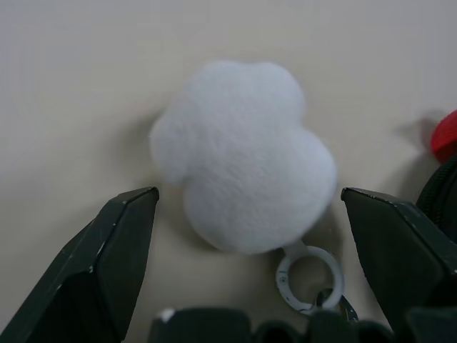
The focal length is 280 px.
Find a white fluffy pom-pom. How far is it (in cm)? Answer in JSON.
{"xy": [243, 153], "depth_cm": 7.9}
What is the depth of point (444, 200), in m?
0.10
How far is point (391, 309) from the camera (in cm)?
7.2
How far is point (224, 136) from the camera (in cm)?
7.8
